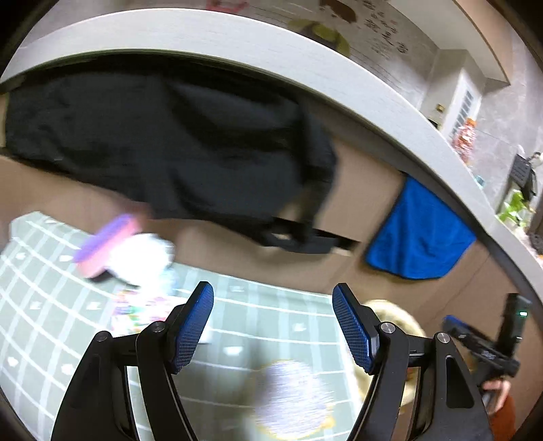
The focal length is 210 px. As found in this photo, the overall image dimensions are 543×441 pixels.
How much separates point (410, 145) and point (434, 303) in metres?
0.527

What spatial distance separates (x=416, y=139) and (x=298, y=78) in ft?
0.542

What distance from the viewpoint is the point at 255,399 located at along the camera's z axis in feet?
0.590

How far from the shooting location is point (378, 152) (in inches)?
9.17

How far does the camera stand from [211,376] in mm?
187

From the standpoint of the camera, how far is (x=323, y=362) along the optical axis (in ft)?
0.823

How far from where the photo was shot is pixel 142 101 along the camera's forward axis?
16.0 centimetres

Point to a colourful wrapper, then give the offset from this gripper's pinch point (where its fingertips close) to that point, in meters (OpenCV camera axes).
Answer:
[143,309], offset (-0.165, 0.069, 0.086)

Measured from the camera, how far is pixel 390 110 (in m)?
0.181

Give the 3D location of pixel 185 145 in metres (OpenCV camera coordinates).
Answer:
(-0.096, -0.092, 0.204)

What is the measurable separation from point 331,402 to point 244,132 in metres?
0.349

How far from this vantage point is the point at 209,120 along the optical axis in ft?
0.626

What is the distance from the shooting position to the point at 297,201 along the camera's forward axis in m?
0.259

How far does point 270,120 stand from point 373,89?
0.393 ft

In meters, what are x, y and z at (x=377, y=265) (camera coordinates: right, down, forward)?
(0.189, 0.067, 0.336)

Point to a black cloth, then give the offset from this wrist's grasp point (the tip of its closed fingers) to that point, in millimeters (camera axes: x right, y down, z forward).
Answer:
(170, 142), offset (-111, -128, 65)

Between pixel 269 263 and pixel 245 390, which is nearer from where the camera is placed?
pixel 245 390

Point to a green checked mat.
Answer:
[51,305]

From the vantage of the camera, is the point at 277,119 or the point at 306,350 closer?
the point at 277,119
